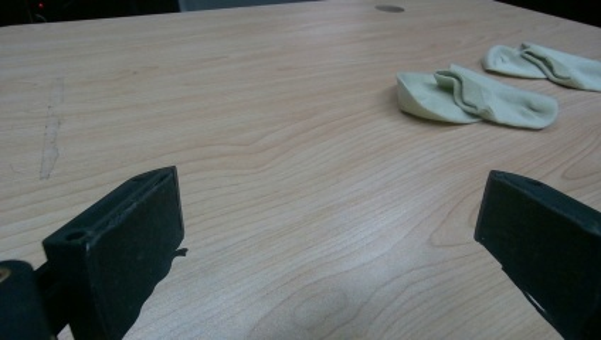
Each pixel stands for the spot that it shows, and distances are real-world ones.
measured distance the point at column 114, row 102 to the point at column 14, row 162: 85 millimeters
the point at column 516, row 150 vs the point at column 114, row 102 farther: the point at column 114, row 102
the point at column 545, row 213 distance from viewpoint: 69 millimeters
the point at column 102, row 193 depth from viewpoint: 174 millimeters
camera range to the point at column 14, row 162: 192 millimeters
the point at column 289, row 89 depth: 281 millimeters
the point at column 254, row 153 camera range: 206 millimeters
